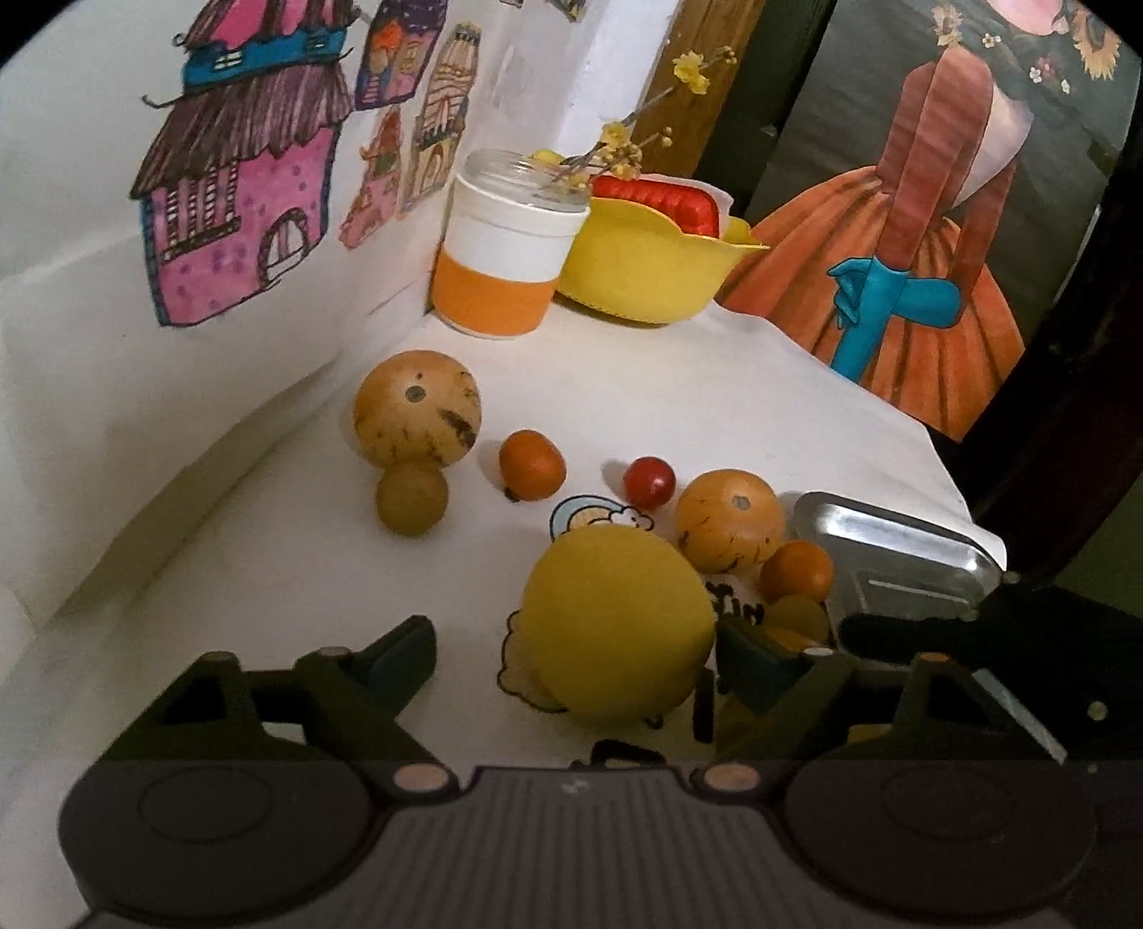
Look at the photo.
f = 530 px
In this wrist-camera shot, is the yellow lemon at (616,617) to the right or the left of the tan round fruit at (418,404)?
right
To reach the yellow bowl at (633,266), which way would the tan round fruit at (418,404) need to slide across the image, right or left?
right
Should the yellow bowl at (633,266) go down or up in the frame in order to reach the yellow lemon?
down
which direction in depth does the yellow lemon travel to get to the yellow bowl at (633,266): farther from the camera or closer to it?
farther
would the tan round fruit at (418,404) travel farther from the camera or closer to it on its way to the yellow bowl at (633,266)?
farther
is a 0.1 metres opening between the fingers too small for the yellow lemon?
No.
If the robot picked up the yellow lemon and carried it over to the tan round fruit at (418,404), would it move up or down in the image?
up
